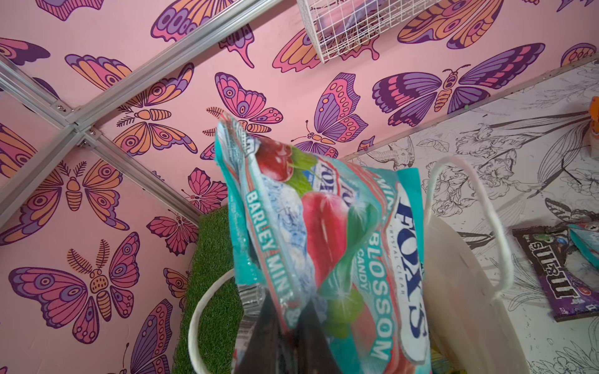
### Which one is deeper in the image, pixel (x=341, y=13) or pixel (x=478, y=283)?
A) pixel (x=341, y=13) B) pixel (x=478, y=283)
A) pixel (x=341, y=13)

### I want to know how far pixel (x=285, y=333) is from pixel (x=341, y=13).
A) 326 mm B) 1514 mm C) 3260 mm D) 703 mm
A) 326 mm

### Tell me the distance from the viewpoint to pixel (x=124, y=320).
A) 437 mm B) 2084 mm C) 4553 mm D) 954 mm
A) 437 mm

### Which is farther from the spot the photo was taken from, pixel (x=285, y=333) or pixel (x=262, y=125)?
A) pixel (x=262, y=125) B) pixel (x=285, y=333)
A) pixel (x=262, y=125)

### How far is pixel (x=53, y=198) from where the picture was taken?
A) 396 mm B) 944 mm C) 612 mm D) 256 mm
A) 396 mm

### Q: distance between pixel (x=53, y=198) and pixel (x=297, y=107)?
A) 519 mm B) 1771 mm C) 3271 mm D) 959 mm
A) 519 mm

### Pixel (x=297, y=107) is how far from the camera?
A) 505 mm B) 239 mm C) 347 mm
A) 505 mm

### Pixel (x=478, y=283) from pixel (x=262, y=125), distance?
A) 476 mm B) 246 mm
A) 476 mm

